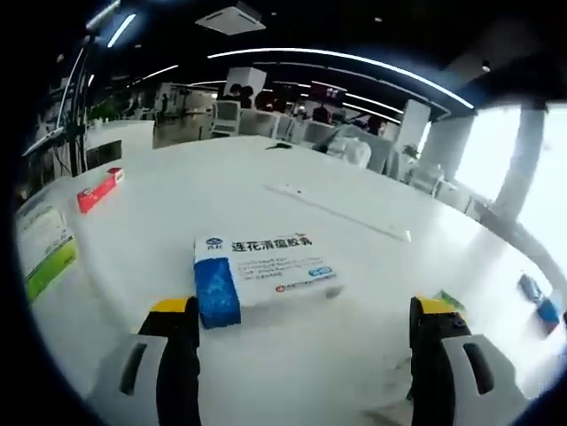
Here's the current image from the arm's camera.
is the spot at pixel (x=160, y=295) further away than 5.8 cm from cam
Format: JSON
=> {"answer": true}
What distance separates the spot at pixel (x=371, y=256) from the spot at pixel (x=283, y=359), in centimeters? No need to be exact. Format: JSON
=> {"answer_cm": 18}
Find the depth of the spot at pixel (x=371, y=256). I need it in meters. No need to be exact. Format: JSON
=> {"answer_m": 0.25}
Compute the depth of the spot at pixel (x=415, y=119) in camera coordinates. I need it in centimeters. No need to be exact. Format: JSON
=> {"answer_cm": 425}
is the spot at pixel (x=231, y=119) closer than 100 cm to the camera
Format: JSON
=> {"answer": false}
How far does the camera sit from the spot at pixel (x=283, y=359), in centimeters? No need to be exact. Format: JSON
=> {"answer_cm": 11}
